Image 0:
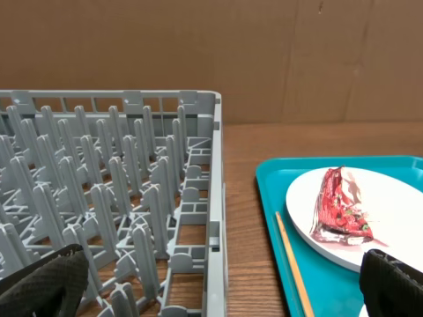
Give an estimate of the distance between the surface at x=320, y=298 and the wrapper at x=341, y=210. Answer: 11.0 cm
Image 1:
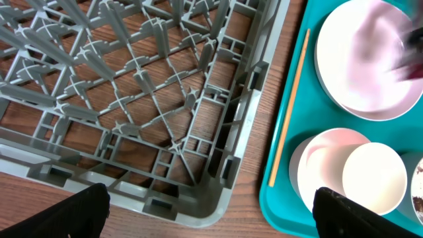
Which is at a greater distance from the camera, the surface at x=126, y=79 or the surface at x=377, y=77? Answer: the surface at x=377, y=77
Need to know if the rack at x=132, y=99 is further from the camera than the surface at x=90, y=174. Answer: yes
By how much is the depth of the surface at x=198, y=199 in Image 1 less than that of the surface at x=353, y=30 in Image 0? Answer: 29.0 cm
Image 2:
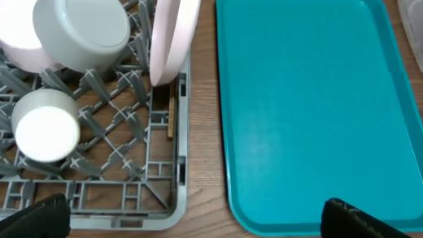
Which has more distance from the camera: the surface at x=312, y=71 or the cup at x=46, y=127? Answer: the surface at x=312, y=71
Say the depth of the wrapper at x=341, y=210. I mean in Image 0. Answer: 32.7 cm
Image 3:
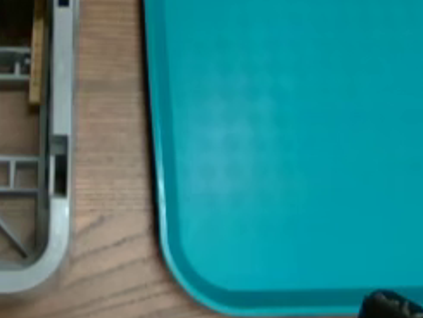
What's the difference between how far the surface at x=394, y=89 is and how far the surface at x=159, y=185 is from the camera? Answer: 7.7 cm
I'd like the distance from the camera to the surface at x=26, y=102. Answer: 34.4 cm
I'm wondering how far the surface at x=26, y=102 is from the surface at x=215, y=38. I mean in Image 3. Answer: 13.7 cm
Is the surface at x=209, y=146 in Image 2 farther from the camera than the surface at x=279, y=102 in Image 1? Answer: yes
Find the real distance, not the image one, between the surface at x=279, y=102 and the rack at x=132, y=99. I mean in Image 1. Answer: 20.2 cm
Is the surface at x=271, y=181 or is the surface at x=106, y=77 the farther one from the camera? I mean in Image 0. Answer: the surface at x=106, y=77
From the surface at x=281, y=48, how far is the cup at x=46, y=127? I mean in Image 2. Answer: 36.3 cm
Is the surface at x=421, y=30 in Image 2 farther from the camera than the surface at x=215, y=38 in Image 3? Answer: yes
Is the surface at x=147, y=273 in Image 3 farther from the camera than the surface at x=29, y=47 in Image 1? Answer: yes
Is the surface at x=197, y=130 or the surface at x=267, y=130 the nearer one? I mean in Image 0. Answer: the surface at x=197, y=130
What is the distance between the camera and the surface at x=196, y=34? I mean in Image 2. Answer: 43.6 cm
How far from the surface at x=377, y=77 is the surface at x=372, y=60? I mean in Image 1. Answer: 2.8 cm
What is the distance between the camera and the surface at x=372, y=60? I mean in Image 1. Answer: 32.9 cm
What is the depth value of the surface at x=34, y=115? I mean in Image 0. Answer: 48.5 cm
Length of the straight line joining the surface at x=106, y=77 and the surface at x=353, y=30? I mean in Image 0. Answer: 47.9 cm
